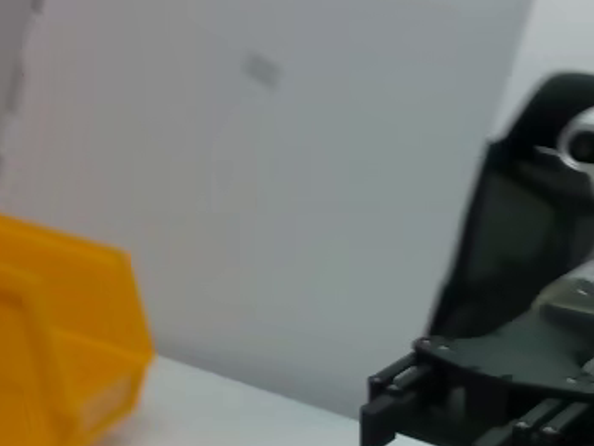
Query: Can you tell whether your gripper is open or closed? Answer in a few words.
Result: No, its fingers aren't clearly visible.
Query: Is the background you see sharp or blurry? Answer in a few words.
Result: Blurry and out of focus.
Query: Estimate the true distance between the spot near (11, 348) and the point at (147, 312). (Unit: centimeters) Roughly is fine. Write numbers in words.
Result: Thirty-eight centimetres
Query: distance from camera to the point at (555, 125)? (Unit: centimeters) Roughly is fine. Write numbers in words.
Result: Two hundred thirty-one centimetres
Query: Which is farther from the spot the photo was taken from, the point at (147, 312) or the spot near (11, 348)?
Result: The point at (147, 312)
Query: Tell me the distance from the camera to the point at (373, 307). (Unit: centimeters) Roughly is fine. Write numbers in words.
Result: Eighty-eight centimetres
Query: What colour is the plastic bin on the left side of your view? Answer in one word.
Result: Orange
